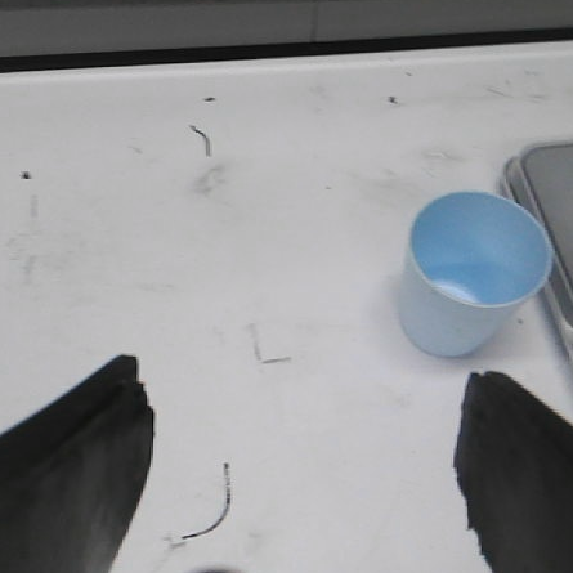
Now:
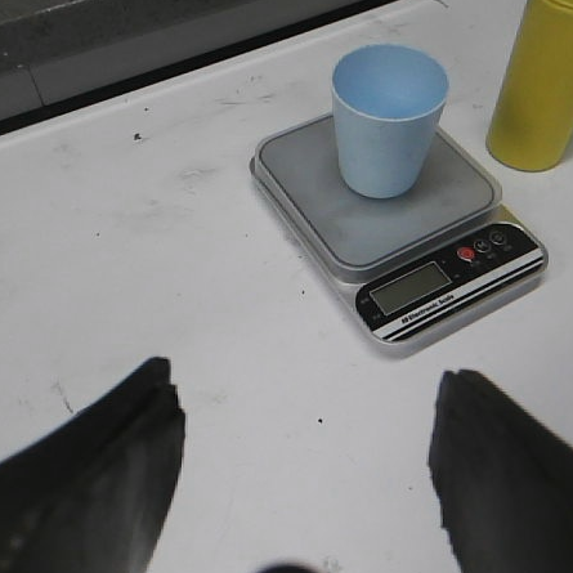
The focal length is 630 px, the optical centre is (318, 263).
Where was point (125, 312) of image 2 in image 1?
[335, 275]
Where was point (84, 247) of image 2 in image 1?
[312, 196]
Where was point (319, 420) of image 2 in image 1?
hidden
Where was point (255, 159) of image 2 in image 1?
[514, 162]
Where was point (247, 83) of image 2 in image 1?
[520, 76]
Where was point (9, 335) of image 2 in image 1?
[224, 257]
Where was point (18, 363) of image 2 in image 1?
[225, 288]
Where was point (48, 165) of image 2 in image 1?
[300, 102]
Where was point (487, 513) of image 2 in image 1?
on the gripper
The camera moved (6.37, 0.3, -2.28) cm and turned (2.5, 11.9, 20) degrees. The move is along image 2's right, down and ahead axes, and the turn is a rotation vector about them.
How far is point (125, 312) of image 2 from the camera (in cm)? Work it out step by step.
Same point in image 1: (335, 275)
Lens distortion: small
With the camera's turn undone = (335, 275) rotated by (-2.5, -11.9, -20) degrees = (213, 319)
Disparity in x = 213 - 125 = 88 px
Pixels from centre = 213 - 318 = -105 px
Depth = (focal length * move right - pixels from centre * move ahead) / disparity = (630 * 6.37 - (-105) * (-2.28)) / 88 = (4013.1 - 239.4) / 88 = 3773.7 / 88 = 42.9 cm
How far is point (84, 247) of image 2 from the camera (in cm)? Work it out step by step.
Same point in image 1: (312, 196)
Lens distortion: small
With the camera's turn undone = (312, 196) rotated by (-2.5, -11.9, -20) degrees = (163, 251)
Disparity in x = 163 - 84 = 79 px
Pixels from centre = 163 - 318 = -155 px
Depth = (focal length * move right - pixels from centre * move ahead) / disparity = (630 * 6.37 - (-155) * (-2.28)) / 79 = (4013.1 - 353.4) / 79 = 3659.7 / 79 = 46.3 cm
